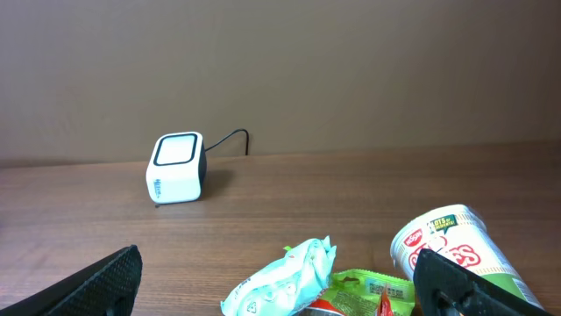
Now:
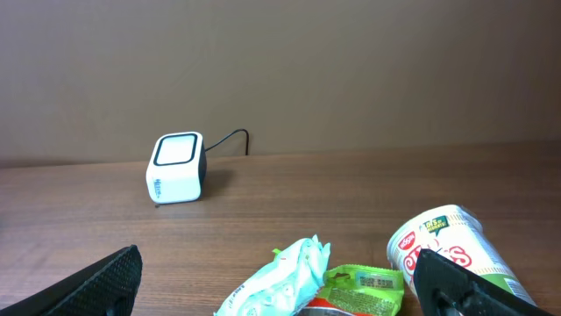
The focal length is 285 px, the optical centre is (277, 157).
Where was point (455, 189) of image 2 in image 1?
[457, 189]
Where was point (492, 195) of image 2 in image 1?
[493, 195]
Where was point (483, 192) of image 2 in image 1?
[484, 192]
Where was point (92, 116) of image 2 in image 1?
[92, 116]
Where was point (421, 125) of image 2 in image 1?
[421, 124]
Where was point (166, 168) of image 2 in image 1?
[166, 168]
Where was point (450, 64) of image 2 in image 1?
[451, 64]
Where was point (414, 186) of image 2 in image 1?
[414, 186]
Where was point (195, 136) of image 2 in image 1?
[195, 136]
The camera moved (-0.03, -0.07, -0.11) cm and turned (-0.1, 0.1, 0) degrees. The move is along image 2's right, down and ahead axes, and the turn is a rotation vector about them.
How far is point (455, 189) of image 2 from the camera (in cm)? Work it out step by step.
Match in image 1: (457, 189)
Lens distortion: small
Without the rotation = (457, 189) rotated by (0.1, -0.1, 0) degrees = (456, 188)
Parallax in x = 456 - 455 = 1 px, too small to triangulate
Estimated depth ≈ 46.1 cm
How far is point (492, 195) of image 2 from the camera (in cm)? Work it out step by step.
Match in image 1: (493, 195)
Lens distortion: small
Without the rotation = (493, 195) rotated by (0.1, -0.1, 0) degrees = (492, 194)
Parallax in y = 194 - 195 = -1 px, too small to triangulate
Estimated depth ≈ 43.9 cm
